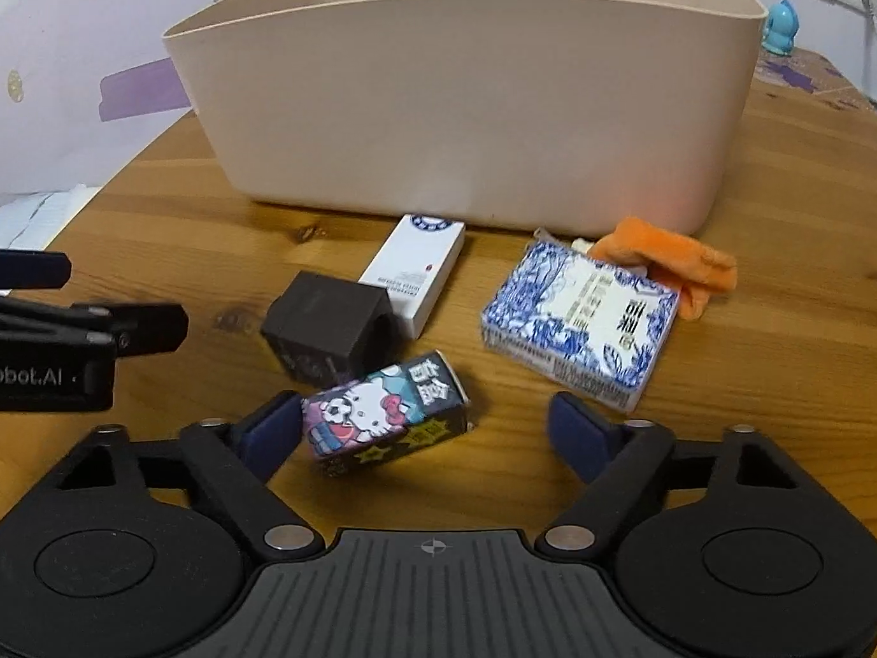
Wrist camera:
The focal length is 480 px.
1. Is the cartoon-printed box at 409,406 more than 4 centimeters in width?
Nope.
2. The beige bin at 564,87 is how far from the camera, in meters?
That's 0.16 meters.
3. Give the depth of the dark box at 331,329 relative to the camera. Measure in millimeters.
About 162 millimeters.
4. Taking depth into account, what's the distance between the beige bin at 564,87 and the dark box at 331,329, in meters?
Estimated: 0.12 meters.
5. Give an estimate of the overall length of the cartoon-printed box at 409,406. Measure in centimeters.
Roughly 5 centimeters at its longest.
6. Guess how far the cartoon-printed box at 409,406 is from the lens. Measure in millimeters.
The camera is 146 millimeters from the cartoon-printed box at 409,406.
